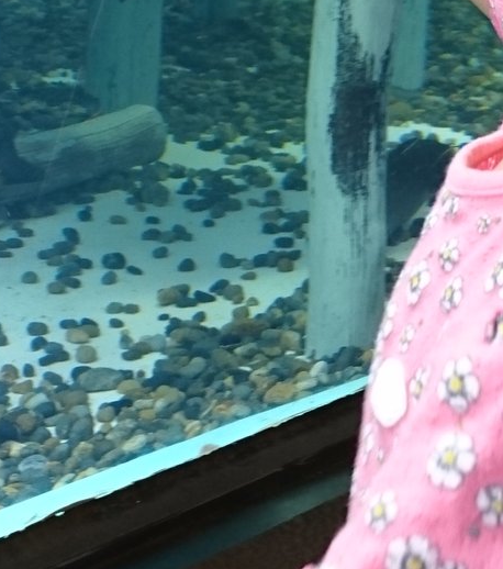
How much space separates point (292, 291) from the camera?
203 centimetres

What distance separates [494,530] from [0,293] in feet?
3.74

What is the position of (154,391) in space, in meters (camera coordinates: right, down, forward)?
(-0.13, 0.14, 1.81)

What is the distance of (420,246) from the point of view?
2.19 ft

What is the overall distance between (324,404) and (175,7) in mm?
585

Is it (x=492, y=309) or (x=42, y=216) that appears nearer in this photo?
(x=492, y=309)

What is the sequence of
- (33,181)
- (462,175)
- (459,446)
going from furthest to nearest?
1. (33,181)
2. (462,175)
3. (459,446)

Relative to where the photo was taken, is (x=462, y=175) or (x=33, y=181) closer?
(x=462, y=175)

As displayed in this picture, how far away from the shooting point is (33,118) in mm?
1553

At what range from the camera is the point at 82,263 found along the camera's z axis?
1673 mm

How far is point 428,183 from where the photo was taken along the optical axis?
7.04 ft

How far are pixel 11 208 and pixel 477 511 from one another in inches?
43.9

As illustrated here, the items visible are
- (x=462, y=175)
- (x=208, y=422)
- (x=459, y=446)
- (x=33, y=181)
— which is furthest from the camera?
(x=208, y=422)

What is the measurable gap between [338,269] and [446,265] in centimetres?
145

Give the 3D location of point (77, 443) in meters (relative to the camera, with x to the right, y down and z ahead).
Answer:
(-0.22, 0.20, 1.73)

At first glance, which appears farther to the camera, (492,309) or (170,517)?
(170,517)

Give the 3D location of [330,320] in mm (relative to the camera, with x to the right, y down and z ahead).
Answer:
(114, 52, 2054)

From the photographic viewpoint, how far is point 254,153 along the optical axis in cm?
192

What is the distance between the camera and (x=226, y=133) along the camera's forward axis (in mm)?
1860

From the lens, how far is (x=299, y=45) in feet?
6.31

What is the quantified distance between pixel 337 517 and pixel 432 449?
1.28 meters

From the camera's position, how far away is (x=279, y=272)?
202cm

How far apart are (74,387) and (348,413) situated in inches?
15.7
